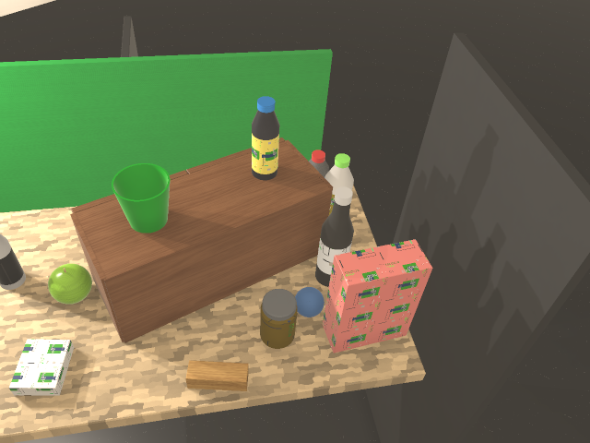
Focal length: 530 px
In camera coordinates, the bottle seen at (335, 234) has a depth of 94.8 cm.
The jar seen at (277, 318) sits 87.9 cm from the camera.
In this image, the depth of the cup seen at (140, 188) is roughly 89.2 cm.
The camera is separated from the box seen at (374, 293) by 84.4 cm.
